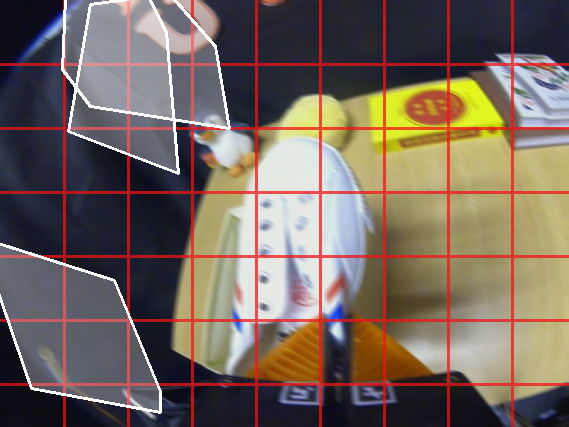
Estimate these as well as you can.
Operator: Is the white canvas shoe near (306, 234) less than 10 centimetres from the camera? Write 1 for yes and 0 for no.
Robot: 0
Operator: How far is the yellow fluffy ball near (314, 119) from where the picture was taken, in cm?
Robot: 48.1 centimetres
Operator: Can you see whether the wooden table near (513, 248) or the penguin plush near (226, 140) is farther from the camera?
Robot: The penguin plush
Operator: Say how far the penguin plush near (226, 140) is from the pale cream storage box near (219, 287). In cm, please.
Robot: 46.5 centimetres
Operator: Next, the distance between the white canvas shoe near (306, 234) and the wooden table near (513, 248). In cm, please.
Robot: 33.5 centimetres
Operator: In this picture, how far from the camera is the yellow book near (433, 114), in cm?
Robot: 40.7 centimetres
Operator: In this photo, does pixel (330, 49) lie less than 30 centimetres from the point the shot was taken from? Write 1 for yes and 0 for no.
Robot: 0
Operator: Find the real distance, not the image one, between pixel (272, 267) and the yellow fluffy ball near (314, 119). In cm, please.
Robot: 42.6 centimetres
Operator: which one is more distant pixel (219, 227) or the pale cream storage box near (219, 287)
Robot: Pixel (219, 227)
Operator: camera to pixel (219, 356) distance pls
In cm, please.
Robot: 29.7 centimetres
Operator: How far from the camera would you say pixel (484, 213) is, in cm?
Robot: 30.6 centimetres
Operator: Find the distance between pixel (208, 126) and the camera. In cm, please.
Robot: 60.4 centimetres
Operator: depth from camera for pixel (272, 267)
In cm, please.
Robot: 14.4 centimetres
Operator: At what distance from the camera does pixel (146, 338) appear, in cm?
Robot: 78.2 centimetres
